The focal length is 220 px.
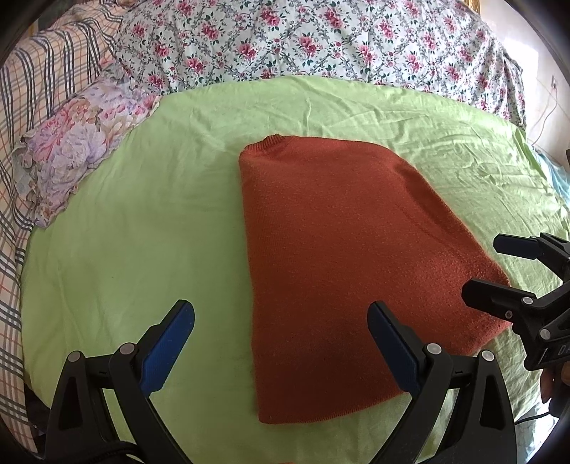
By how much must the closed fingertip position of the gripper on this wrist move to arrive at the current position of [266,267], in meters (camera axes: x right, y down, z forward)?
(-0.011, -0.015, 0.035)

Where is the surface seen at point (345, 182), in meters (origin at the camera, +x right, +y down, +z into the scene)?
(0.070, -0.063, 0.224)

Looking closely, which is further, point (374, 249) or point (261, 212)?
point (261, 212)

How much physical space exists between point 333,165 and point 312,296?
166 millimetres

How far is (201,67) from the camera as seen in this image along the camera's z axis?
0.411m

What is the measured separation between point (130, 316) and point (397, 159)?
373 mm

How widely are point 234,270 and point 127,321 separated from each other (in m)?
0.126

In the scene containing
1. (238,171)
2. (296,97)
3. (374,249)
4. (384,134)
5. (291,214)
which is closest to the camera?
(374,249)

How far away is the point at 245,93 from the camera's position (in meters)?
0.418

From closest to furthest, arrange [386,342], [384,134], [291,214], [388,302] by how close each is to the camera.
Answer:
1. [386,342]
2. [388,302]
3. [291,214]
4. [384,134]

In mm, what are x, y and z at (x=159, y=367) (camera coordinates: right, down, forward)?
(-47, 49, 66)

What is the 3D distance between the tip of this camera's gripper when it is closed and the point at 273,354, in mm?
43

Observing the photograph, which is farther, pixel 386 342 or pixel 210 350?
pixel 210 350

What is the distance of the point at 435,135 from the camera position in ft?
1.116

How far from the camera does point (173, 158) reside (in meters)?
0.333

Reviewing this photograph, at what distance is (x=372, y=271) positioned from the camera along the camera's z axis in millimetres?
159

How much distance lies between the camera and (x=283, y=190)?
0.213m

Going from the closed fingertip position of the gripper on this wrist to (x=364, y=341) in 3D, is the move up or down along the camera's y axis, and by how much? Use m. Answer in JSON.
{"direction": "down", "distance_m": 0.033}

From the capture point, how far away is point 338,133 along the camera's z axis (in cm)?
35.1

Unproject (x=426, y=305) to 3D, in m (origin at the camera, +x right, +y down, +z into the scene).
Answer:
(0.114, 0.051, 0.139)

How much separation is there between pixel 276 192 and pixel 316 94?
342mm

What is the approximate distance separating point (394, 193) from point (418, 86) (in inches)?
18.94

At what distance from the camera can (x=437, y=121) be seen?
35.7 cm

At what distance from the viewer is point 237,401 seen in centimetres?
13.4

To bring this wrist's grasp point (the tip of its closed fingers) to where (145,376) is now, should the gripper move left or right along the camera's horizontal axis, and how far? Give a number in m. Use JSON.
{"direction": "left", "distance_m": 0.046}

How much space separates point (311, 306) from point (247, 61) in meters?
0.542

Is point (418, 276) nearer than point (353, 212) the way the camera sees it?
Yes
